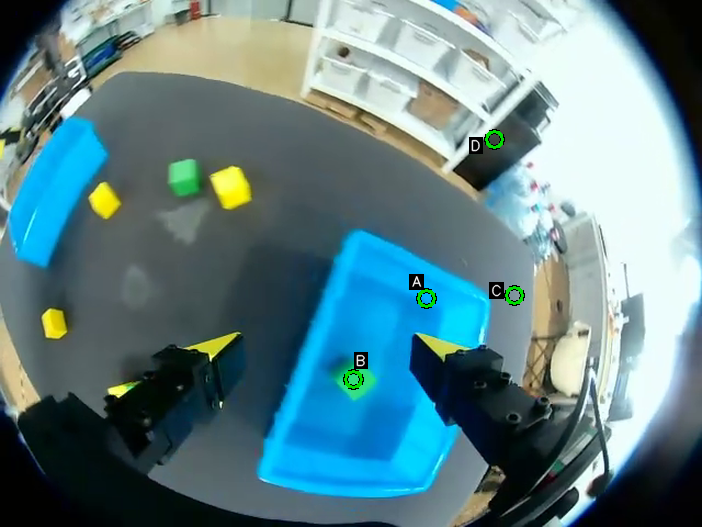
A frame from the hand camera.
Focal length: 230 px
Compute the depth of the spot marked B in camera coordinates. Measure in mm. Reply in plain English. The distance from the camera to the spot marked B comes out to 189mm.
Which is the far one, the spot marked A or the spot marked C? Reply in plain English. Checking the spot marked A against the spot marked C, the farther from the camera turns out to be the spot marked C.
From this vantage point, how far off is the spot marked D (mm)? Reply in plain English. The photo places the spot marked D at a depth of 1053mm.
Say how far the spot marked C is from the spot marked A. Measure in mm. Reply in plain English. Measured point to point, the spot marked C and the spot marked A are 226mm apart.
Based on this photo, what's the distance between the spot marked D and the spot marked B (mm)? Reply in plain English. distance from the spot marked D to the spot marked B is roughly 1529mm
